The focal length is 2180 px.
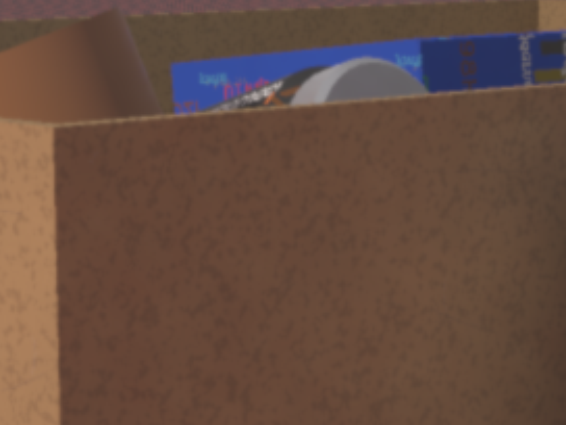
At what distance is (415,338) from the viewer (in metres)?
0.485

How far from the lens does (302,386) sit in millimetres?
463

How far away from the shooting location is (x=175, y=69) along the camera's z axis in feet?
2.681

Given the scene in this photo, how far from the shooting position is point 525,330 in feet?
1.673

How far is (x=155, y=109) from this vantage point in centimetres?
58.1

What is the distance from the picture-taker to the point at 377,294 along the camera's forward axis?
1.560 ft

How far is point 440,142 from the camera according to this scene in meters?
0.484
